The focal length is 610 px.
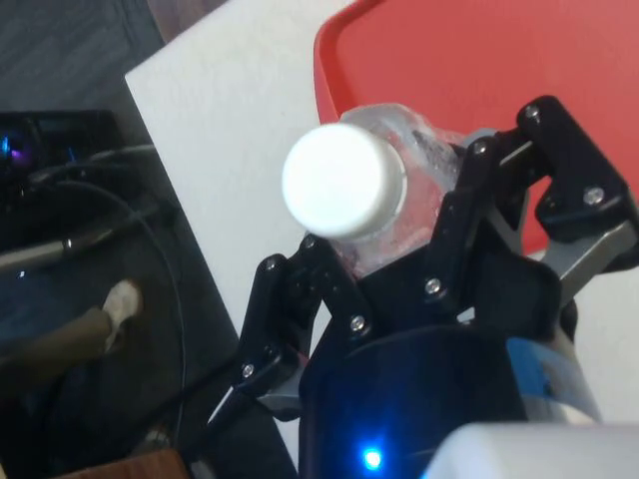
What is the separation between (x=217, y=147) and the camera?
64.6 cm

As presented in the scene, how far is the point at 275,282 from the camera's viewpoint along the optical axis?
19.0 cm

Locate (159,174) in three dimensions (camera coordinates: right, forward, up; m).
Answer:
(-0.429, 1.613, 0.203)

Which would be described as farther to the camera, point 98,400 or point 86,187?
point 98,400

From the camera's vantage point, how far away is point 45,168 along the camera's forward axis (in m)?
1.41

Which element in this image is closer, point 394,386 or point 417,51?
point 394,386

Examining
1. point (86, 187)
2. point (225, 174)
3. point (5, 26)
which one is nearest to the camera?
point (225, 174)

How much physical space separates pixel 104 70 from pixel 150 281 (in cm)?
60.2

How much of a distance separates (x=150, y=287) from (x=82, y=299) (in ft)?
0.88

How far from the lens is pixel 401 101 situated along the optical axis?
55.2 centimetres

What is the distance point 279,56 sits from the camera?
59.5 cm

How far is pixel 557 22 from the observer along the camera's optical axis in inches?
19.20

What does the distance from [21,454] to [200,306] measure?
79.0cm

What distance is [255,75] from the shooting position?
610mm

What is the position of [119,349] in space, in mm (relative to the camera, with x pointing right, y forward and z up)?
(-612, 1852, -301)

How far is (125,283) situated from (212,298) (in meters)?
0.29

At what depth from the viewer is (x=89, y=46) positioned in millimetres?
1703

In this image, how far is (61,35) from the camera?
68.39 inches

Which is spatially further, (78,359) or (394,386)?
(78,359)

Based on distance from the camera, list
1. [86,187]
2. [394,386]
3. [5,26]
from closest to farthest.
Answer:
[394,386] < [86,187] < [5,26]

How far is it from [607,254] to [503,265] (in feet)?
0.09

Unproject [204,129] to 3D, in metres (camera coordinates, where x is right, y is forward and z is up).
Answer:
(-0.125, 0.649, 0.130)

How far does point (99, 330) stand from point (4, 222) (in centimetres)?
43.8
